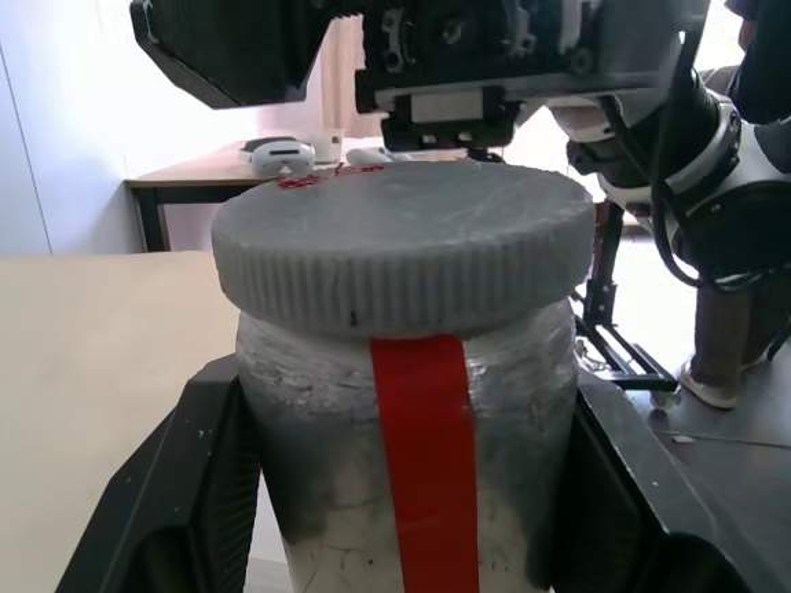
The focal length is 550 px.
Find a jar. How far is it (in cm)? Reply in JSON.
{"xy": [421, 552], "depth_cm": 6.8}
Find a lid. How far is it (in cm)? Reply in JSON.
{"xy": [401, 248], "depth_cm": 5.5}
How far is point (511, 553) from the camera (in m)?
0.07
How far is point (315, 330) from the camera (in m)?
0.06
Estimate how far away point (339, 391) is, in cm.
6.2
